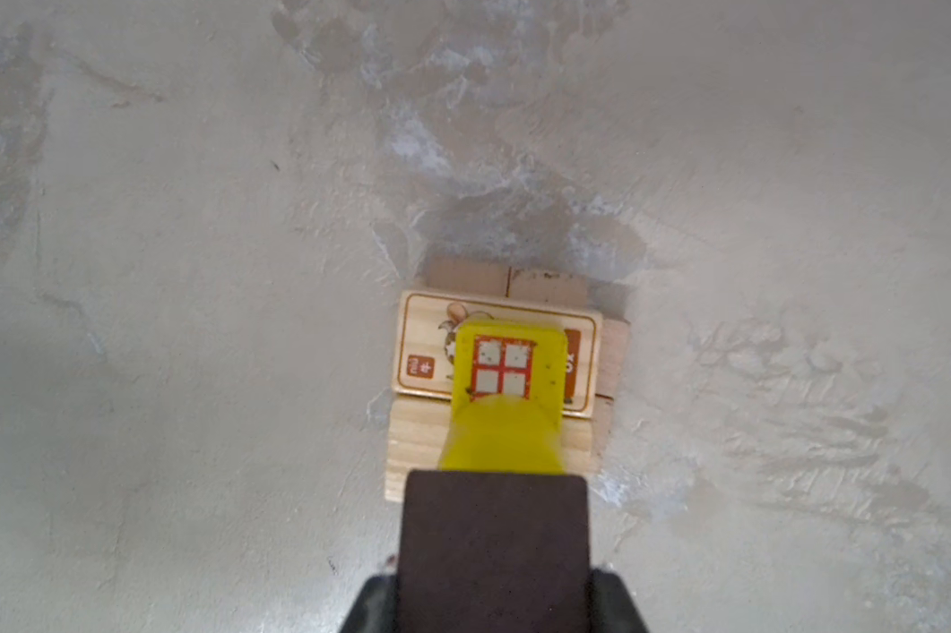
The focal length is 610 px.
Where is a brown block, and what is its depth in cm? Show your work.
Location: (496, 532)
Opposite edges: (397, 579), (586, 586)
Apparent size = √((586 − 397)² + (586 − 579)²) = 189 px
Real size ≈ 2.9 cm
Distance from the camera = focal length × real size ÷ apparent size = 610 × 2.9 ÷ 189 = 9.4 cm
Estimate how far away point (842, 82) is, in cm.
21.3
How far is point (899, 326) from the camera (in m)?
0.21
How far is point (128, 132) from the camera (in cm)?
22.5
